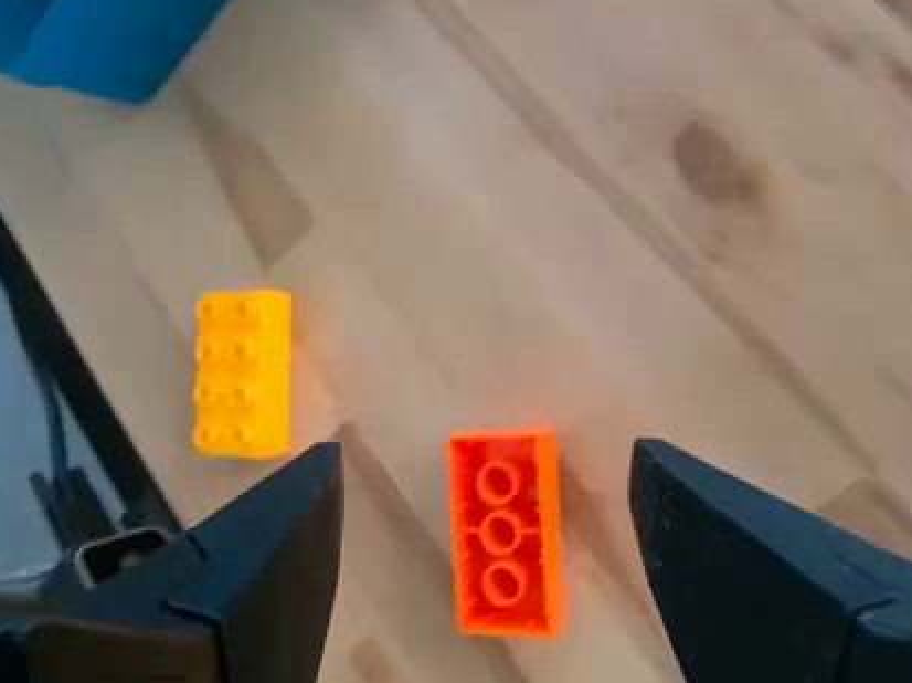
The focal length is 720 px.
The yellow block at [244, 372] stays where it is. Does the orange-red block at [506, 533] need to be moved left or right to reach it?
Left.

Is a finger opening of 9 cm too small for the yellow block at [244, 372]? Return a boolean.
False

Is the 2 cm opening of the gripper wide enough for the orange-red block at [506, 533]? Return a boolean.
False

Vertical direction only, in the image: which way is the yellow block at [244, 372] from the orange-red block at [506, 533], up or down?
Up.

